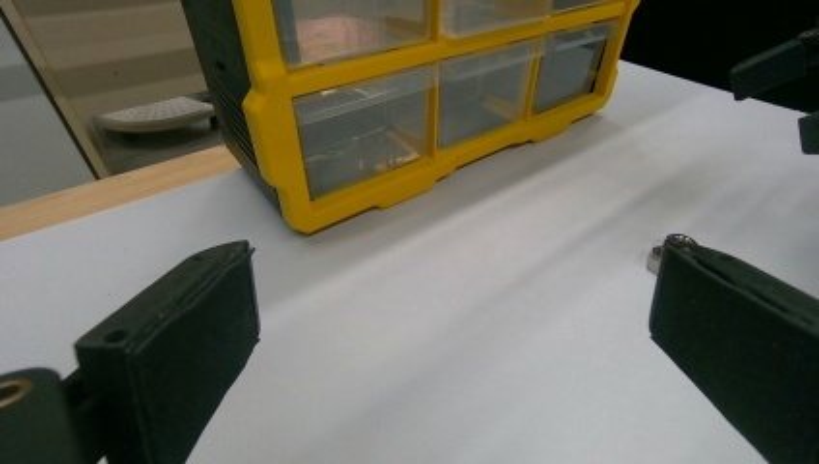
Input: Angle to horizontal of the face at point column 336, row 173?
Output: 86°.
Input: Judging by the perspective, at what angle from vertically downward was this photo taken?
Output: 50°.
